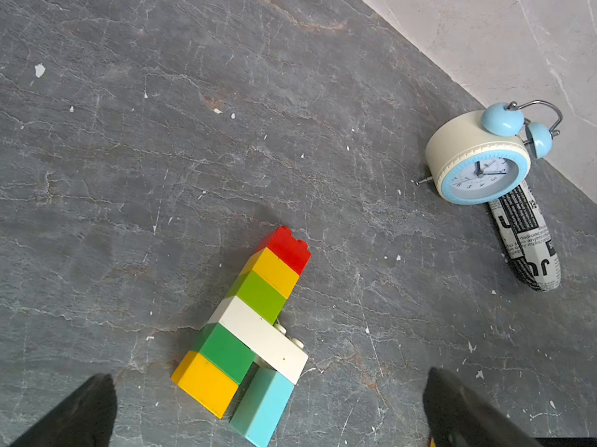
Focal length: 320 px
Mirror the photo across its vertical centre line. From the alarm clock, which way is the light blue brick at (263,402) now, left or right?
right
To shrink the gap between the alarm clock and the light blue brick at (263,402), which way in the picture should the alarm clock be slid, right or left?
left
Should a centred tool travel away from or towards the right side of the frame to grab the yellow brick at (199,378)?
away from
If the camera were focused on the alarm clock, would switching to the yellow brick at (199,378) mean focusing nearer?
yes
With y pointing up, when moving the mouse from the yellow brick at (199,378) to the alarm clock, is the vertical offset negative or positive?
positive
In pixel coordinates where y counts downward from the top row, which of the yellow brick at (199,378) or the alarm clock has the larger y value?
the yellow brick
